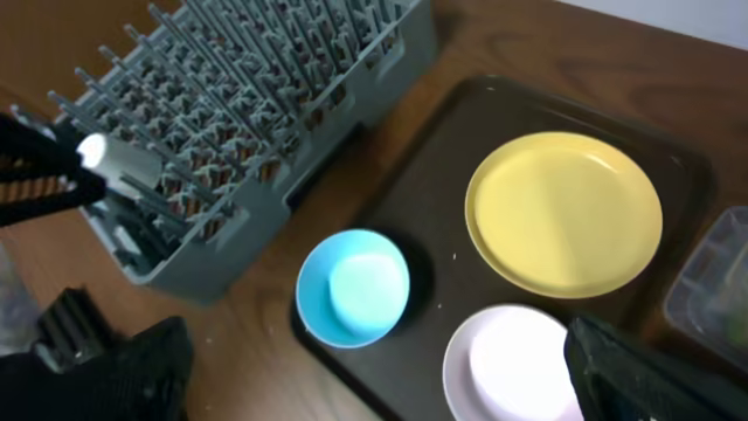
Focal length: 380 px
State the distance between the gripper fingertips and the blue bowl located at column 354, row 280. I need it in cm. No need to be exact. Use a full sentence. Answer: The Euclidean distance from the gripper fingertips to the blue bowl is 34 cm.
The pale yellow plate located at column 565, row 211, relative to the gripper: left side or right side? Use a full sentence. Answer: To grasp the pale yellow plate, the jaws have to slide right.
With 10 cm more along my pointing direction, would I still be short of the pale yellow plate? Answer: Yes
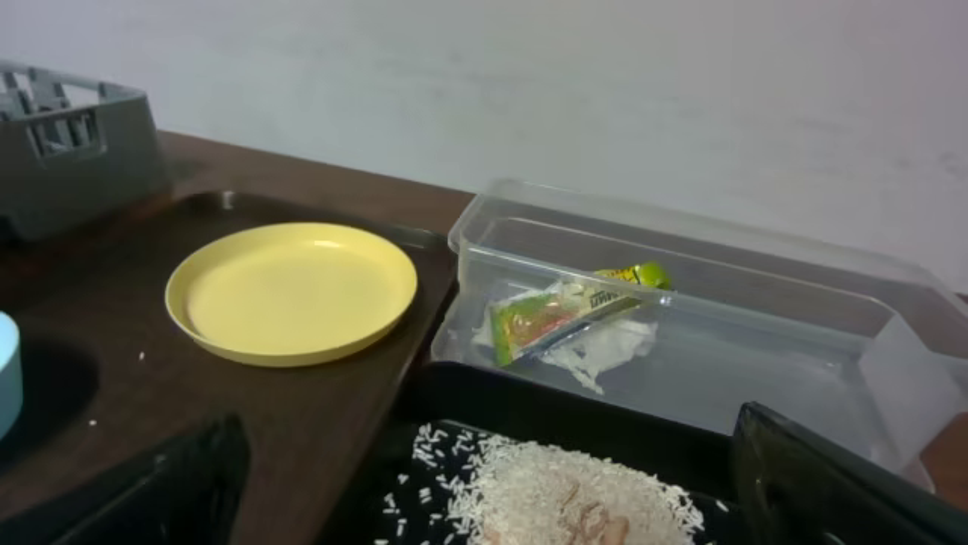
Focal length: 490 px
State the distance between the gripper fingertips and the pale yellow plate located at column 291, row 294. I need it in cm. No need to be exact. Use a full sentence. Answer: The Euclidean distance from the gripper fingertips to the pale yellow plate is 34 cm.
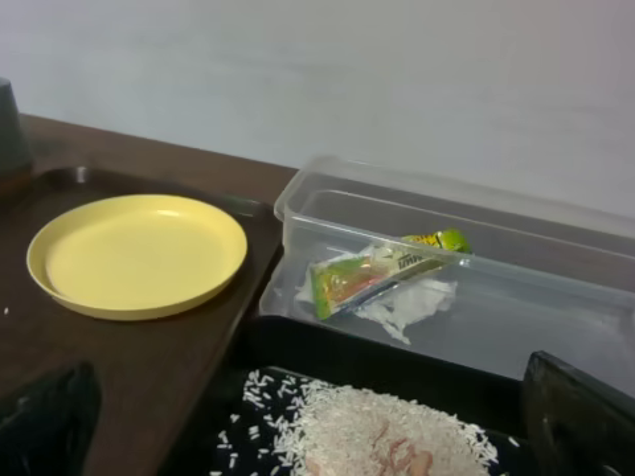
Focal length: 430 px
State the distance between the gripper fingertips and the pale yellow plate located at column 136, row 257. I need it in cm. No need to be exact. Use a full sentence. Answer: The Euclidean distance from the gripper fingertips to the pale yellow plate is 34 cm.
